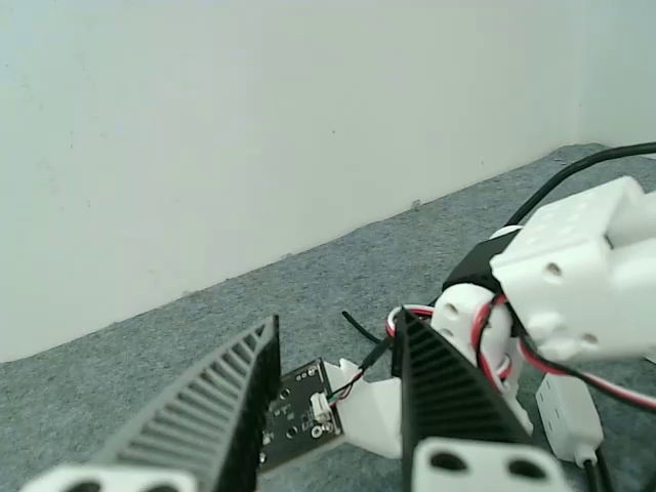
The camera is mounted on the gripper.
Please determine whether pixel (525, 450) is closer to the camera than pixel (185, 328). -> Yes.
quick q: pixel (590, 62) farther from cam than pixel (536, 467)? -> Yes.
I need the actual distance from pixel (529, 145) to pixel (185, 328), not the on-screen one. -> 56.6 cm.
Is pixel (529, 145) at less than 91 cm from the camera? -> Yes.
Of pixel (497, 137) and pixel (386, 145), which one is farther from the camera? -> Pixel (497, 137).
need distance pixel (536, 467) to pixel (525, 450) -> 0.4 cm.
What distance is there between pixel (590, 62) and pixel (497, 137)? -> 19.0 cm.
